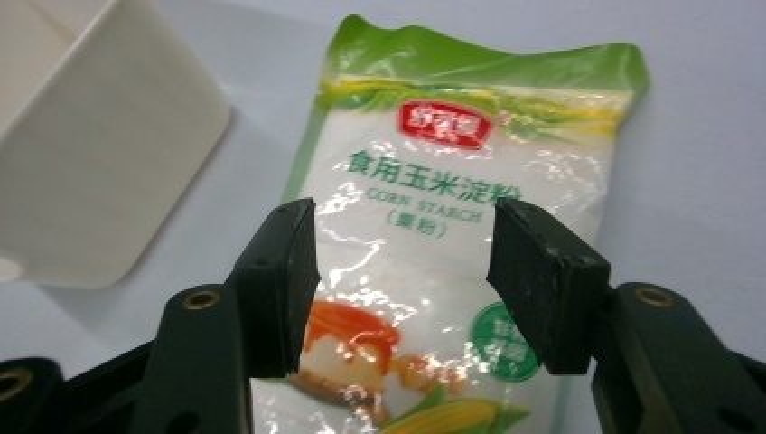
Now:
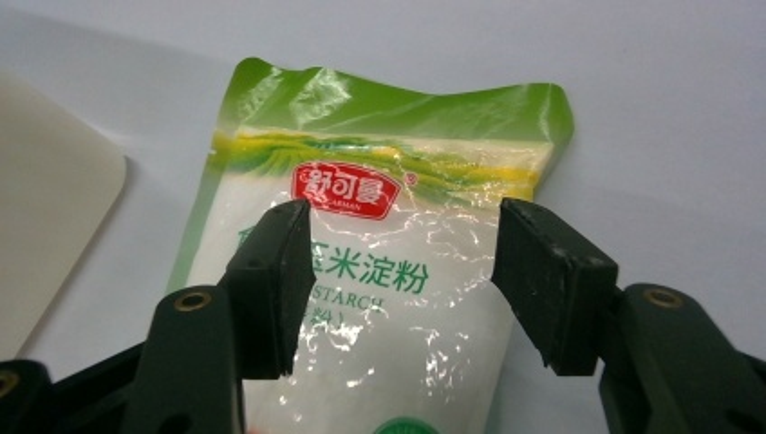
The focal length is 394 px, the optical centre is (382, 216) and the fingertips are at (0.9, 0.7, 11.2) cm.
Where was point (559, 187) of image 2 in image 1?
[639, 125]
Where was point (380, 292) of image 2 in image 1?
[478, 207]
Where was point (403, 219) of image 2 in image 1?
[498, 150]
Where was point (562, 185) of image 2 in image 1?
[643, 123]
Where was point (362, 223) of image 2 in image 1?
[461, 152]
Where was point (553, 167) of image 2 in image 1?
[634, 109]
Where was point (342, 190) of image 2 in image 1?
[443, 124]
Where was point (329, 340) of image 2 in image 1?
[436, 243]
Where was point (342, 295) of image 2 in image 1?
[444, 209]
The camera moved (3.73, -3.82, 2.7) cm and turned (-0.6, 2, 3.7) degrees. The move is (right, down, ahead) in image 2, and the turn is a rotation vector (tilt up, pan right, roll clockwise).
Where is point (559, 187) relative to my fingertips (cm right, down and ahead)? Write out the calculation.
In image 1: (639, 125)
Lens distortion: small
Corrected for the turn = (639, 125) rotated by (0.6, -2, -3.7) degrees = (614, 107)
Shift in y = 107 - 187 = -80 px
Pixels from centre = 107 - 216 = -109 px
Depth = (focal length * move down - pixels from centre * move ahead) / shift = (394 * (-3.82) - (-109) * 2.7) / (-80) = (-1505.08 - (-294.3)) / (-80) = -1210.78 / (-80) = 15.1 cm
Right of the camera = (x - centre x) * depth / focal length = (559 - 382) * 15.1 / 394 = 6.8 cm
Down from the camera = (y - centre y) * depth / focal length = (187 - 216) * 15.1 / 394 = -1.1 cm
From the fingertips = (right, down, depth) - fingertips = (6.8, -1.1, 15.1) - (0.9, 0.7, 11.2) = (5.9, -1.8, 3.9) cm
Would the fingertips close on that exact spot? no
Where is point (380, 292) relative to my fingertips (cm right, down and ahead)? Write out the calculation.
In image 1: (478, 207)
Lens distortion: small
Corrected for the turn = (478, 207) rotated by (0.6, -2, -3.7) degrees = (463, 197)
Shift in y = 197 - 292 = -95 px
Pixels from centre = 197 - 216 = -19 px
Depth = (focal length * move down - pixels from centre * move ahead) / shift = (394 * (-3.82) - (-19) * 2.7) / (-95) = (-1505.08 - (-51.3)) / (-95) = -1453.78 / (-95) = 15.3 cm
Right of the camera = (x - centre x) * depth / focal length = (380 - 382) * 15.3 / 394 = -0.1 cm
Down from the camera = (y - centre y) * depth / focal length = (292 - 216) * 15.3 / 394 = 3.0 cm
From the fingertips = (right, down, depth) - fingertips = (-0.1, 3.0, 15.3) - (0.9, 0.7, 11.2) = (-1.0, 2.3, 4.1) cm
Would the fingertips close on that exact spot? no
